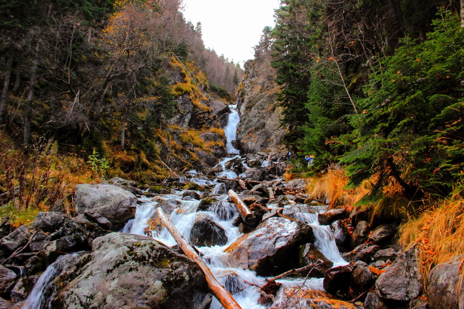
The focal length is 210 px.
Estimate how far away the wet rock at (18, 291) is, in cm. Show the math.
Endpoints: (20, 277), (20, 301)
True span ≈ 34.5 cm
Span in pixels = 301 − 277 = 24 px
Distance = focal length × true span / span in pixels = 210 × 34.5 / 24 = 301.9 cm
